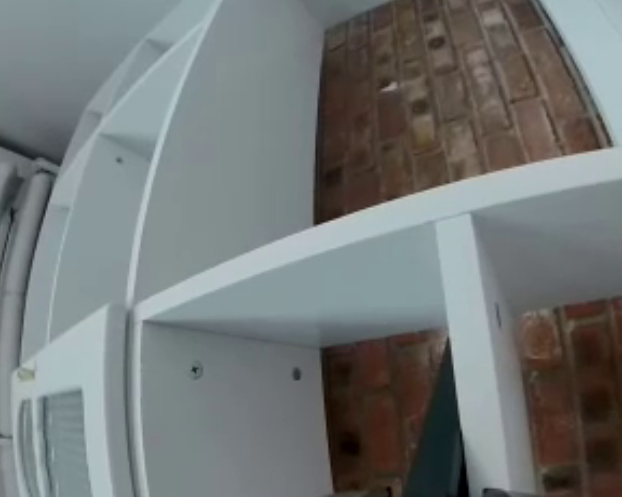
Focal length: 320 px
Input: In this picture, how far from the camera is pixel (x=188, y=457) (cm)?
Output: 23 centimetres
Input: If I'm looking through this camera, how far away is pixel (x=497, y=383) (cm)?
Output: 9 centimetres
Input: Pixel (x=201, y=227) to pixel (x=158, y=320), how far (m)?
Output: 0.12 metres
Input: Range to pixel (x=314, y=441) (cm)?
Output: 34 centimetres
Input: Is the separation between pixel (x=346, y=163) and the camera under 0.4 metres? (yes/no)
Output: No
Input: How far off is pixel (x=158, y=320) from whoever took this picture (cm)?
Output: 25 centimetres
